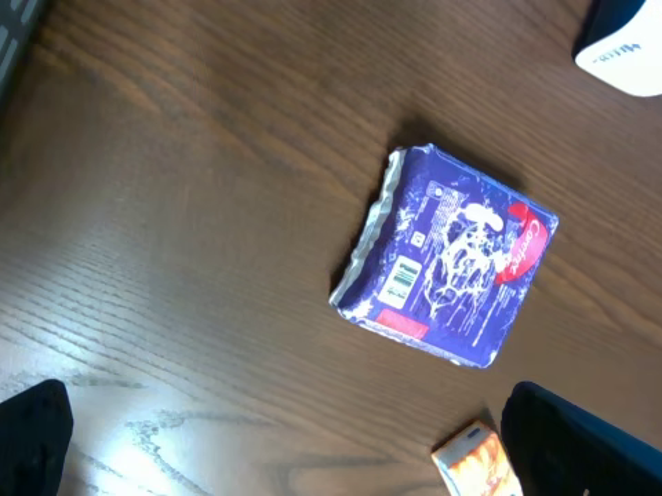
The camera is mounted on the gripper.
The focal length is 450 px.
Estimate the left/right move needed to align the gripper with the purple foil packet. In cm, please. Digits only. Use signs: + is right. +11.6
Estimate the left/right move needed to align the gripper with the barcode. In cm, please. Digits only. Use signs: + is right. +7.6
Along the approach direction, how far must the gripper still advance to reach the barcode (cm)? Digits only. 18.5
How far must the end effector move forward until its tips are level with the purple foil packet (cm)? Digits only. 20.3
